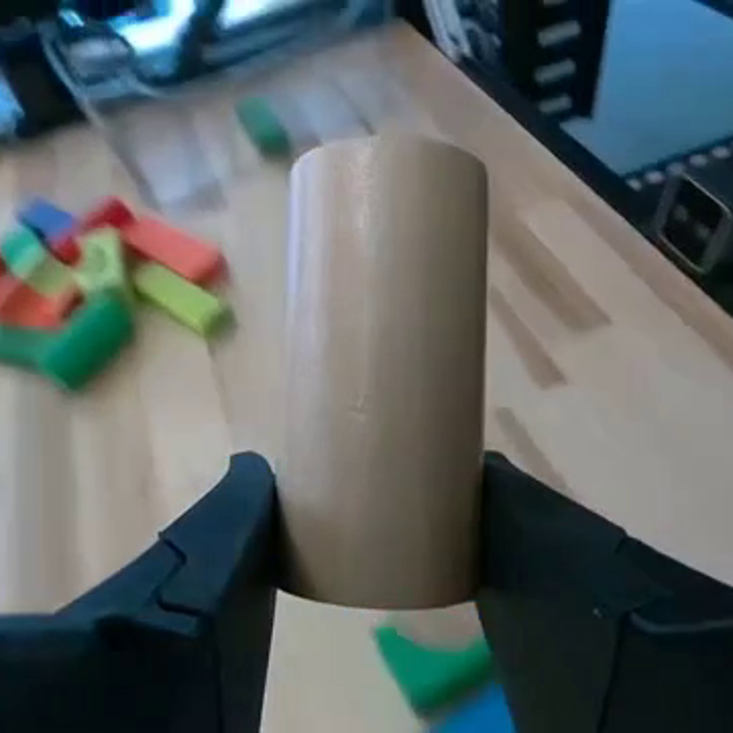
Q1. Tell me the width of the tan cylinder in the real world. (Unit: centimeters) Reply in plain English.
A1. The tan cylinder: about 2.5 cm.

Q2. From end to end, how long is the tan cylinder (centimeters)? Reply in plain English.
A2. around 6.0 cm

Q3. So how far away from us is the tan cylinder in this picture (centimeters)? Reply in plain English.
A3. I'd estimate 8.2 cm.

